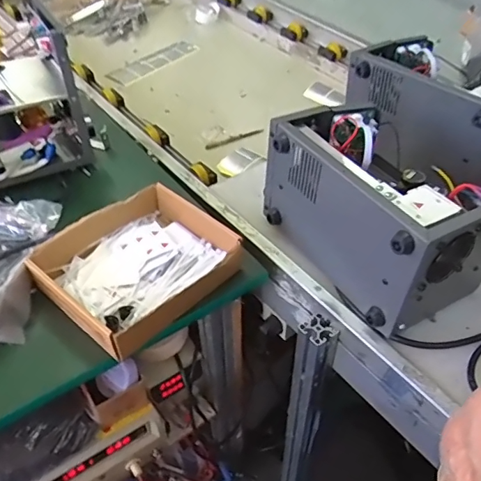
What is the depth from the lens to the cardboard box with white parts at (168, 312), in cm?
62.3
